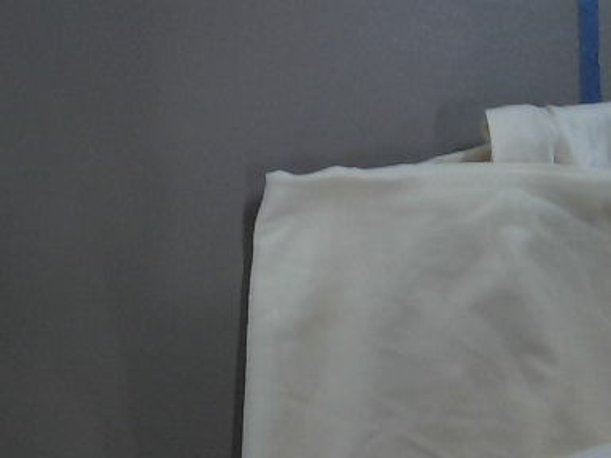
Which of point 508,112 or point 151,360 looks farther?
point 508,112

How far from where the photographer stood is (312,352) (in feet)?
0.902

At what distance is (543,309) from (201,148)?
145 mm

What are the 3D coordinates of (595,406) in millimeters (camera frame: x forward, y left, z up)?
(288, -108, -66)

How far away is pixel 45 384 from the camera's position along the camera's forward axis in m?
0.267

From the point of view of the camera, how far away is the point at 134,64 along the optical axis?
296 mm

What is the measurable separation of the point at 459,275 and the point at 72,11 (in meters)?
0.188

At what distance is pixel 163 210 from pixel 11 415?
91 millimetres

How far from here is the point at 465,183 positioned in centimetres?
29.0

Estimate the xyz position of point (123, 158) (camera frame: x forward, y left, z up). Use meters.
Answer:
(0.287, 0.072, 0.028)

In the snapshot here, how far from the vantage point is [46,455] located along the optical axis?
0.262 meters

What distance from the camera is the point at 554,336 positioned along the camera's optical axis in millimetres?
287

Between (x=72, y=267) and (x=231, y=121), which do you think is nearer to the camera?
(x=72, y=267)

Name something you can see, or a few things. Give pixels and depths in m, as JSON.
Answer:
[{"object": "shirt", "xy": [473, 304], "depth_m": 0.284}]

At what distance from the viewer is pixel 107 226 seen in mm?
281

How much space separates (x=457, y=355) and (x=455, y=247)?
0.040 metres

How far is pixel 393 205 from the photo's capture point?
0.287 m
